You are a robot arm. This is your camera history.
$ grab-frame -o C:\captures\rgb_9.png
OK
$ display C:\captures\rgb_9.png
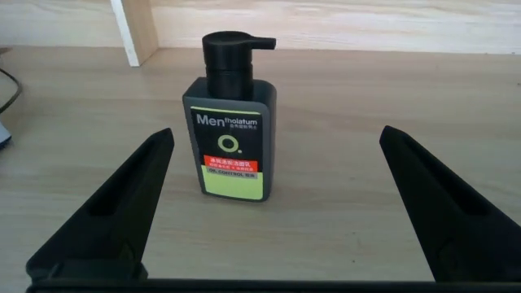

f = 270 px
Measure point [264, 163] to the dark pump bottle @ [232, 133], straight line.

37 mm

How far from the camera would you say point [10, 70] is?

474 mm

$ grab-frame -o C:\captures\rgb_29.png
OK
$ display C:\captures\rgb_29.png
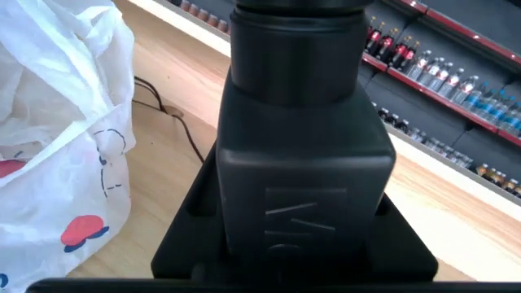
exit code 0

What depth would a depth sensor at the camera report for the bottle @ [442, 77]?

1559 mm

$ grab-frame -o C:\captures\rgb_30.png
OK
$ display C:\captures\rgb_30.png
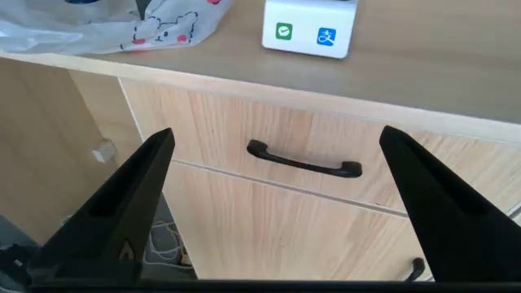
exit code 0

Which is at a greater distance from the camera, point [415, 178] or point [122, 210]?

point [415, 178]

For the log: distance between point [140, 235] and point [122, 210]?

13 mm

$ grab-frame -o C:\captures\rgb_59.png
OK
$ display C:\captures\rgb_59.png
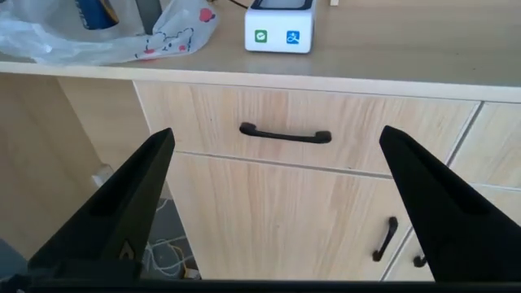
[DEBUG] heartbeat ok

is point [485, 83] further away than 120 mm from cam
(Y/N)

Y

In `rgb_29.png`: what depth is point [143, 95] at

509 mm

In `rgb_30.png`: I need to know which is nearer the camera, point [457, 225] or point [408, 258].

point [457, 225]

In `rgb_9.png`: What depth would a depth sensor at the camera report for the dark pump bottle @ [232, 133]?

203 mm

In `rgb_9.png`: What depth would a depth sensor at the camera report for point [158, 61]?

499 mm

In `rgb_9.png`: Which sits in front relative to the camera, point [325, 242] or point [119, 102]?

point [325, 242]

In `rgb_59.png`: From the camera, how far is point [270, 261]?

519 mm

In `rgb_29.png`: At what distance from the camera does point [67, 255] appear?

186 mm

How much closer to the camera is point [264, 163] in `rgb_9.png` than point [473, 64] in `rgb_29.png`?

1550 mm

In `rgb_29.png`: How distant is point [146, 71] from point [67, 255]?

437 mm

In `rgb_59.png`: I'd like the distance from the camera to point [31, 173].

1005 mm

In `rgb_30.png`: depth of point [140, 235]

82 mm

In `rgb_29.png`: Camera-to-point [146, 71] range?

543 mm

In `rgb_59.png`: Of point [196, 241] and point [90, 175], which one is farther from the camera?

point [90, 175]

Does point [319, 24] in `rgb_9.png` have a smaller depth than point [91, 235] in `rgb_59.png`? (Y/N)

N

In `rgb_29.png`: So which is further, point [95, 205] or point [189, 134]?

point [189, 134]

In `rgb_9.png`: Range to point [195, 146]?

217 mm

